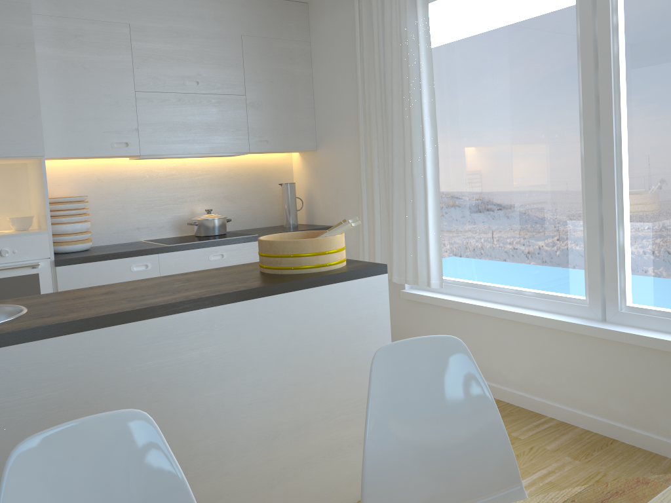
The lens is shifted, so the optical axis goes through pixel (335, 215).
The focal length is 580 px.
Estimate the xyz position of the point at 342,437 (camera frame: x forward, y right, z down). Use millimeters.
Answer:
(2322, 28, 893)

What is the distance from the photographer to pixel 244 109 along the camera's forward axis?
4.25 m

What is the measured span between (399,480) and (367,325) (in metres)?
0.99

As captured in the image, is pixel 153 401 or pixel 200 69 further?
pixel 200 69

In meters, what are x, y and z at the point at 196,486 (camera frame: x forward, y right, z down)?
(1.97, -0.47, 0.92)

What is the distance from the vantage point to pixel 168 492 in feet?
3.76

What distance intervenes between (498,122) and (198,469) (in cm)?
236

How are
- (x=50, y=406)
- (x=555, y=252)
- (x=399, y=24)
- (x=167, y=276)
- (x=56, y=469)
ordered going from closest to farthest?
1. (x=56, y=469)
2. (x=50, y=406)
3. (x=167, y=276)
4. (x=555, y=252)
5. (x=399, y=24)

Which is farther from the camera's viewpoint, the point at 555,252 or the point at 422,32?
the point at 422,32

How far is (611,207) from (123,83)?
117 inches

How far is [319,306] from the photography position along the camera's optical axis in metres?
2.25

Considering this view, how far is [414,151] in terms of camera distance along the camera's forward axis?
11.8 ft

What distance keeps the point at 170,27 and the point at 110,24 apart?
0.39 meters

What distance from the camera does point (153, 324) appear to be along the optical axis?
1.87m

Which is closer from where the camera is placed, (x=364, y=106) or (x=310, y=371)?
(x=310, y=371)

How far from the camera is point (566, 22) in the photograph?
114 inches

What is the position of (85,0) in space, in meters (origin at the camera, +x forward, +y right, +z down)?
(3.60, -1.55, -1.33)

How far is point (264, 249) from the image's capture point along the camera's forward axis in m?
2.40

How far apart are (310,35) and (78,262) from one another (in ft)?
7.96

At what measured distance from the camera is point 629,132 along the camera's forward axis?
269 cm

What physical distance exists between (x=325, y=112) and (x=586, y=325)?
98.3 inches

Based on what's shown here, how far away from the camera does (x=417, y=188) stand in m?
3.59

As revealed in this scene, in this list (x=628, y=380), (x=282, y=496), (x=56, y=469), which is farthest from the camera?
(x=628, y=380)
